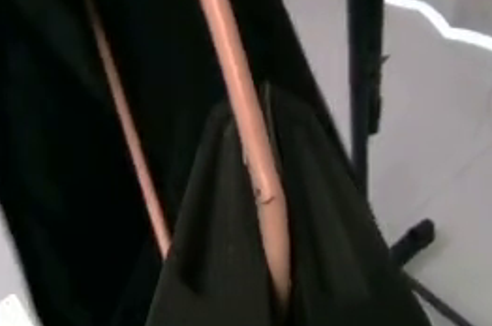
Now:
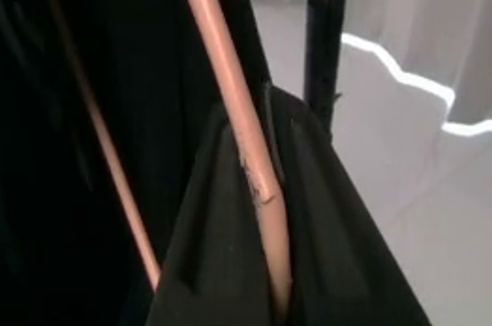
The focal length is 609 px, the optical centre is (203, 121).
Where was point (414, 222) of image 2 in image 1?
[473, 182]
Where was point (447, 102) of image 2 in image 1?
out of view
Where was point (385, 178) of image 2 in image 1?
[440, 140]
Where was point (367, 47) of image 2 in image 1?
[411, 5]
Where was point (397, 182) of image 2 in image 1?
[452, 143]
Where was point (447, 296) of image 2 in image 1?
out of view
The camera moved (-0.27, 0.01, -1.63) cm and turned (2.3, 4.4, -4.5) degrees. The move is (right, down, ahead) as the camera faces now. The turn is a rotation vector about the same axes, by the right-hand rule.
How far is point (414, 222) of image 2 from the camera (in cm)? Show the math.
Match in image 1: (473, 182)
Lens distortion: small
Corrected for the turn = (473, 182) rotated by (-2.3, -4.4, 4.5) degrees = (414, 223)
Parallax in y = 223 - 222 = 1 px, too small to triangulate
Depth: about 135.7 cm
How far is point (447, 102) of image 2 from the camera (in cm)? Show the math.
Match in image 1: out of view, so can't triangulate
Depth: about 158.4 cm
